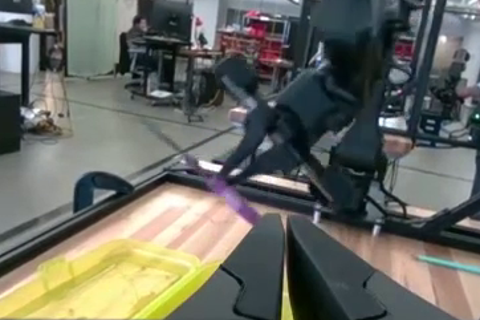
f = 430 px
1. Is the tray at (104, 286) closer to the image's right edge than to its left edge? Return JSON.
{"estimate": "no"}
2. From the camera's view, is it false that the purple scissors at (222, 186) is to the right of the gripper? Return JSON.
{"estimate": "yes"}
